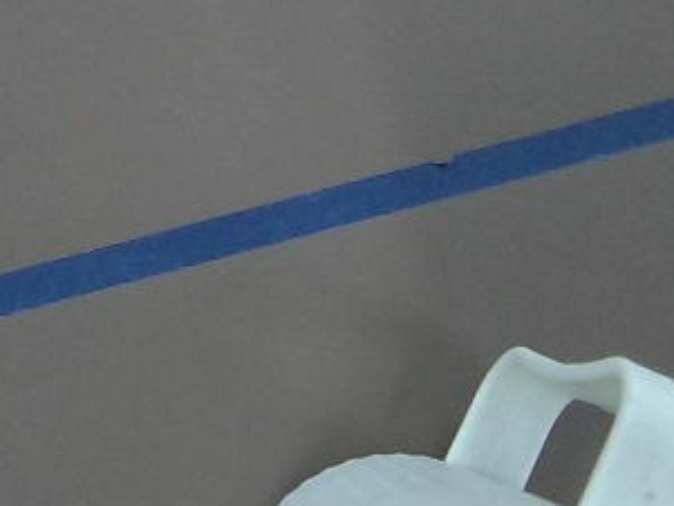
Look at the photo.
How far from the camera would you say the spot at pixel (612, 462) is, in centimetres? ~20 centimetres.
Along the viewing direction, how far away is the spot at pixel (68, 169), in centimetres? ~25 centimetres.
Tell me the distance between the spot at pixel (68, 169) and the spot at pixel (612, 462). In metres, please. ~0.14 metres.
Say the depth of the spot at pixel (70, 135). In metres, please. ~0.25 metres.
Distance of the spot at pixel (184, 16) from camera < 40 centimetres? Yes.
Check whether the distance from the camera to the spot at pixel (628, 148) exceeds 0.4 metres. No.
